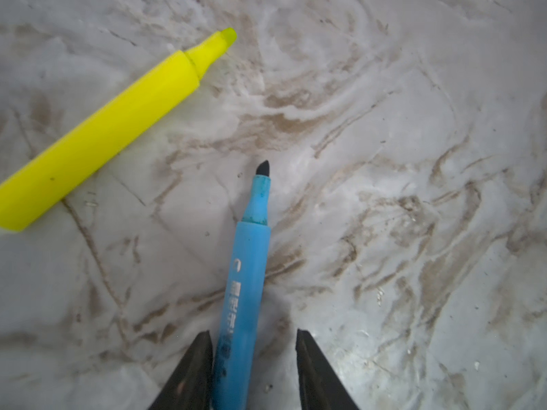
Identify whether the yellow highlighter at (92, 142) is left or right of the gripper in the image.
left
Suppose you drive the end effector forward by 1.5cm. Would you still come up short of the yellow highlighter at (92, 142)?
yes
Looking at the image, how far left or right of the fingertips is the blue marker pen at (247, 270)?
0.3cm left
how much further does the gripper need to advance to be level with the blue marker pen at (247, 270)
approximately 1.1cm
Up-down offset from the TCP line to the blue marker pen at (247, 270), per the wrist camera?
2.8cm up
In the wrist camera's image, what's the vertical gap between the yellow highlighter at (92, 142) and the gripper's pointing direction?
7.1cm up
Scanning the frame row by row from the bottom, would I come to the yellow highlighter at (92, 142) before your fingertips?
no
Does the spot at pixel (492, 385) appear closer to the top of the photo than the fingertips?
no
